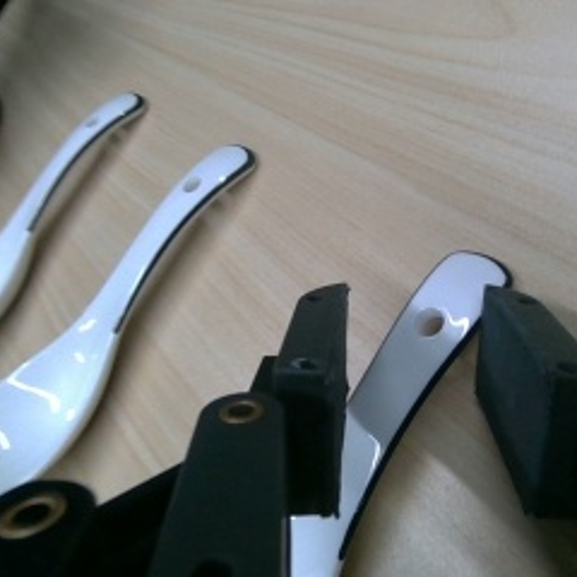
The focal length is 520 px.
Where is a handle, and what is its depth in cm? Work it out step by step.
Location: (227, 164)
Edge pixels: (91, 326), (237, 147)
Size in the image = √((237 − 91)² + (326 − 147)²) = 231 px
True size ≈ 7.2 cm
Distance from the camera = focal length × true size / size in the image = 520 × 7.2 / 231 = 16.2 cm
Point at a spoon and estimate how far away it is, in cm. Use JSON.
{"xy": [18, 429], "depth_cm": 16.1}
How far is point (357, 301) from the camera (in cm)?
13.2
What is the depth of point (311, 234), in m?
0.146
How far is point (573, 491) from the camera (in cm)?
7.0
